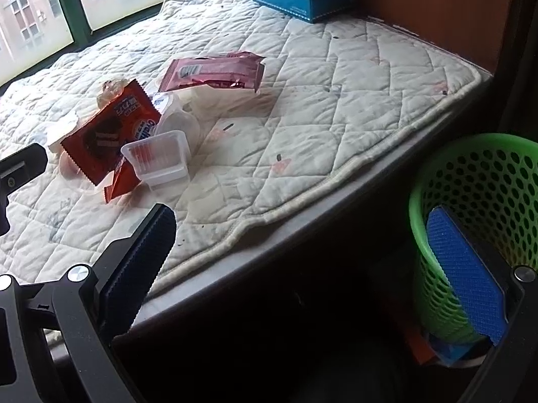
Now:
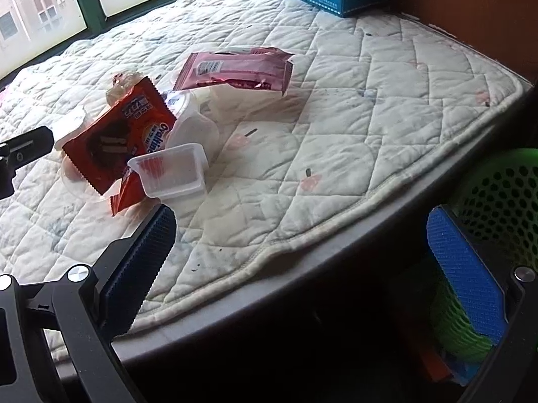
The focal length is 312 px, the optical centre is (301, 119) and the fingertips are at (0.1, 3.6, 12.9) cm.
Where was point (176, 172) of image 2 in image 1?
[163, 159]
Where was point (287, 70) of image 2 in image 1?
[259, 71]
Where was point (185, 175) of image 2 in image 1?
[171, 160]
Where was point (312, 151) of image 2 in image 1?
[282, 139]
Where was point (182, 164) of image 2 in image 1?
[168, 148]
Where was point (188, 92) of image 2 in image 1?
[172, 93]
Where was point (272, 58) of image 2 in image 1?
[245, 60]
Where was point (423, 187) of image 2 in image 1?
[384, 167]
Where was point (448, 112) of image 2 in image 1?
[407, 101]
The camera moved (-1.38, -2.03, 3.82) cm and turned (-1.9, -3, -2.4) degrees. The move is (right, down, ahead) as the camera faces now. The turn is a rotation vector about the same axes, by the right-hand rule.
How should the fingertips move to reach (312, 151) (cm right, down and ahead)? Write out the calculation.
In image 1: (282, 139)
Lens distortion: small
Without the rotation = (282, 139) rotated by (1.9, 3, 2.4) degrees = (298, 128)
Parallax in y = 128 - 151 = -23 px
Pixels from centre = 128 - 119 = 9 px
Depth = (focal length * move down - pixels from centre * move ahead) / parallax = (312 * (-2.03) - 9 * 3.82) / (-23) = (-633.36 - 34.38) / (-23) = -667.74 / (-23) = 29.0 cm
Right of the camera = (x - centre x) * depth / focal length = (312 - 301) * 29.0 / 312 = 1.0 cm
Down from the camera = (y - centre y) * depth / focal length = (151 - 119) * 29.0 / 312 = 3.0 cm
From the fingertips = (right, down, depth) - fingertips = (1.0, 3.0, 29.0) - (0.1, 3.6, 12.9) = (0.9, -0.6, 16.1) cm
Between the fingers? no
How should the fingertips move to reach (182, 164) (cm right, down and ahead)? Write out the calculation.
In image 1: (168, 148)
Lens distortion: small
Without the rotation = (168, 148) rotated by (1.9, 3, 2.4) degrees = (186, 132)
Parallax in y = 132 - 164 = -32 px
Pixels from centre = 132 - 119 = 13 px
Depth = (focal length * move down - pixels from centre * move ahead) / parallax = (312 * (-2.03) - 13 * 3.82) / (-32) = (-633.36 - 49.66) / (-32) = -683.02 / (-32) = 21.3 cm
Right of the camera: about -8.6 cm
Down from the camera: about 3.3 cm
From the fingertips = (right, down, depth) - fingertips = (-8.6, 3.3, 21.3) - (0.1, 3.6, 12.9) = (-8.7, -0.3, 8.4) cm
Between the fingers? no
